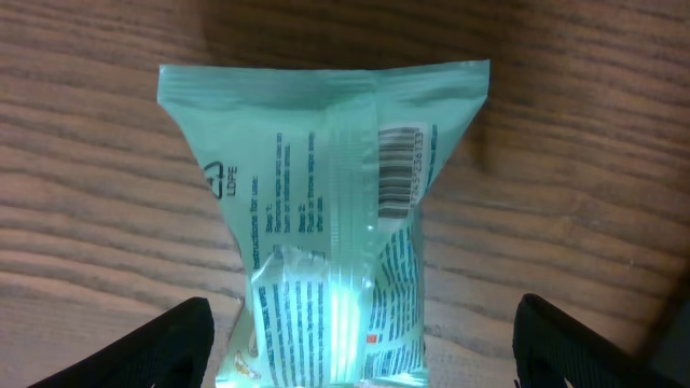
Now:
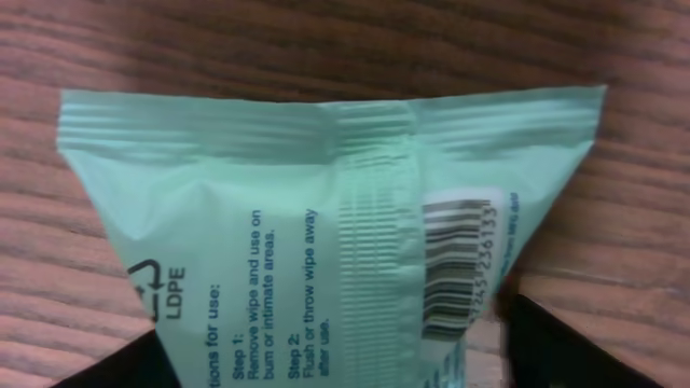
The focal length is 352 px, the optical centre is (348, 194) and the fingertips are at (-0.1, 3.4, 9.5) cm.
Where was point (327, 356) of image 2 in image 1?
[321, 218]
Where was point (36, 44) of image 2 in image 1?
[127, 41]
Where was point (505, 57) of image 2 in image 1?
[441, 47]
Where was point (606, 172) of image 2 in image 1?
[519, 128]
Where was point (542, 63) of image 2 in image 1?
[467, 51]
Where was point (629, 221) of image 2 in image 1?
[538, 164]
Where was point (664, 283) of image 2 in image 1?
[570, 213]
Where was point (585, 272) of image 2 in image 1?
[512, 204]
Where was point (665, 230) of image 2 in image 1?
[565, 171]
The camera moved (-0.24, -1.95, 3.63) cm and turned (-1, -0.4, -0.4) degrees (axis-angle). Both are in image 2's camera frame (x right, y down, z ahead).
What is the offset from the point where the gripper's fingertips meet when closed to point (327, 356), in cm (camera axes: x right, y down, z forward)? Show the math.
In image 1: (321, 218)
Lens distortion: small
Corrected for the turn = (321, 218) rotated by (1, 0.4, 0.4) degrees = (323, 212)
Disparity in y = 212 - 356 = -144 px
Pixels from centre = 212 - 194 = 18 px
Depth = (focal length × move down - pixels from centre × move ahead) / disparity = (352 × (-1.95) - 18 × 3.63) / (-144) = (-686.4 - 65.34) / (-144) = -751.74 / (-144) = 5.2 cm
Right of the camera = (x - centre x) × depth / focal length = (327 - 348) × 5.2 / 352 = -0.3 cm
Down from the camera = (y - centre y) × depth / focal length = (356 - 194) × 5.2 / 352 = 2.4 cm
From the fingertips = (right, down, depth) - fingertips = (-0.3, 2.4, 5.2) - (-0.1, 3.4, 9.5) = (-0.2, -1.0, -4.3) cm
Would closing now pinch that exact spot? no
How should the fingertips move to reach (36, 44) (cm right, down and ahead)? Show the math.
In image 1: (127, 41)
Lens distortion: small
Corrected for the turn = (127, 41) rotated by (1, 0.4, 0.4) degrees = (130, 33)
Disparity in x = 130 - 36 = 94 px
Pixels from centre = 130 - 348 = -218 px
Depth = (focal length × move right - pixels from centre × move ahead) / disparity = (352 × (-0.24) - (-218) × 3.63) / 94 = (-84.48 - (-791.34)) / 94 = 706.86 / 94 = 7.5 cm
Right of the camera = (x - centre x) × depth / focal length = (36 - 348) × 7.5 / 352 = -6.6 cm
Down from the camera = (y - centre y) × depth / focal length = (44 - 194) × 7.5 / 352 = -3.2 cm
From the fingertips = (right, down, depth) - fingertips = (-6.6, -3.2, 7.5) - (-0.1, 3.4, 9.5) = (-6.5, -6.6, -2.0) cm
Would closing now pinch that exact spot? no
